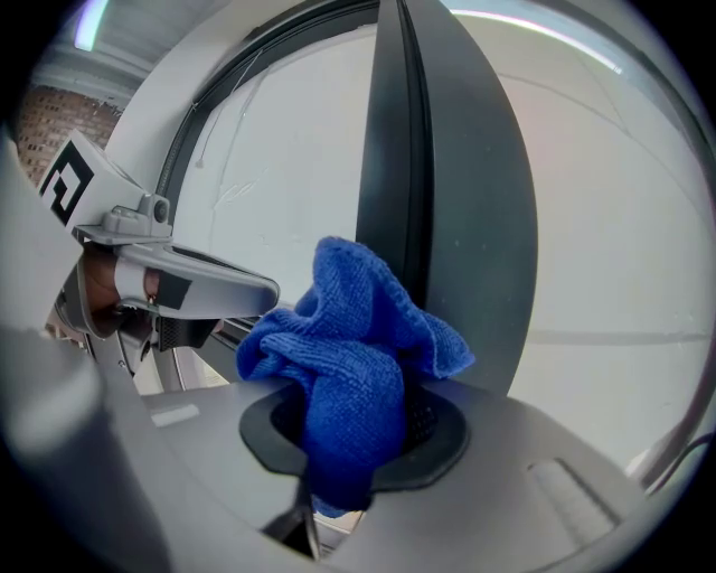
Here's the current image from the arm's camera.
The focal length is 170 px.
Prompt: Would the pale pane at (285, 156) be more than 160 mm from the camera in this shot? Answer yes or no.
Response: Yes

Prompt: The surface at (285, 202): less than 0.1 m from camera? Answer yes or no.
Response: No

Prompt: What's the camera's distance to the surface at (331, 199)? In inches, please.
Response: 8.3 in

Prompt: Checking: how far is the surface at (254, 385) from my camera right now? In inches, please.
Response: 2.6 in

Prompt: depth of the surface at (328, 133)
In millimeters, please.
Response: 208 mm

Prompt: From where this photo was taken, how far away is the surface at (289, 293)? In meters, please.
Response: 0.237 m

